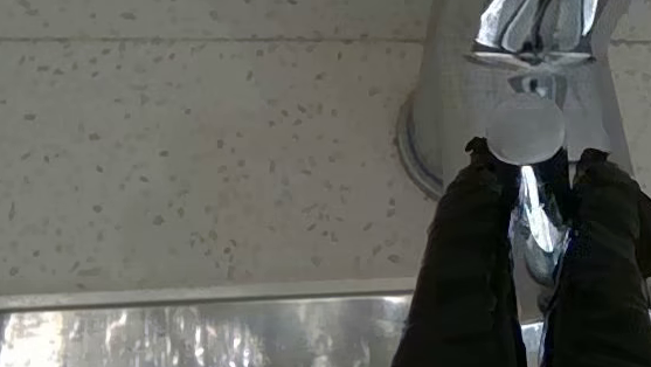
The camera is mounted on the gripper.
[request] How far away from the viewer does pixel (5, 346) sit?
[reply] 10.6 inches
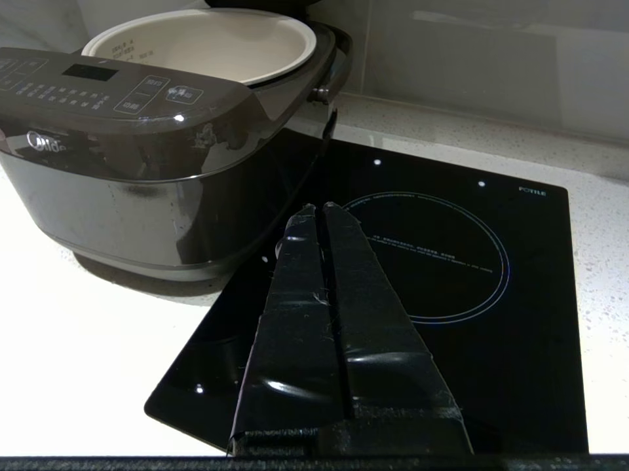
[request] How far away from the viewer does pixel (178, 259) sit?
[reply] 13.8 inches
